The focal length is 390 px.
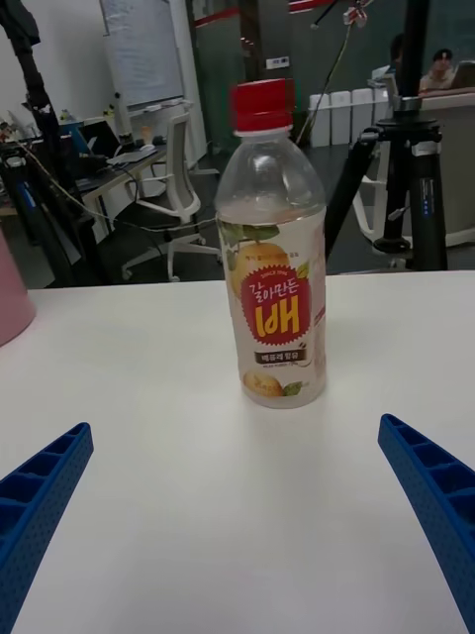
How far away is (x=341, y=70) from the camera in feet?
18.779

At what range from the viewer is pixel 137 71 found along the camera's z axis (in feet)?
10.653

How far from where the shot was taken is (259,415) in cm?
28.4

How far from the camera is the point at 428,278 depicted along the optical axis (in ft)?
1.384

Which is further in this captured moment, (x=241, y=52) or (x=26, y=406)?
(x=241, y=52)

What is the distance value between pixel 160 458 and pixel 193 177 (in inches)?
204.63

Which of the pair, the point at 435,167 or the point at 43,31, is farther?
the point at 43,31

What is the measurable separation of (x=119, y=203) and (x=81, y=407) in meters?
3.198

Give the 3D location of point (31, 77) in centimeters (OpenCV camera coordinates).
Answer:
(-41.4, -49.2, 77.9)

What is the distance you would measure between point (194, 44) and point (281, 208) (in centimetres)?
699.3

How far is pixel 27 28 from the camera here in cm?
76.2

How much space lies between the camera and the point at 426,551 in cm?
19.0

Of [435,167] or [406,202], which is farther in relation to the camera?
[406,202]

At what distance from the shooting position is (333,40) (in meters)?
5.558

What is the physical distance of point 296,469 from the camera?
0.791 ft

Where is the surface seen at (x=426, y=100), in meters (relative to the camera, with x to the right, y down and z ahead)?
(0.631, -0.723, 1.263)

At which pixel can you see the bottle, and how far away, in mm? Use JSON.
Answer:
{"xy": [274, 260], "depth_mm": 228}

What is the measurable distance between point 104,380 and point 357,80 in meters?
6.799
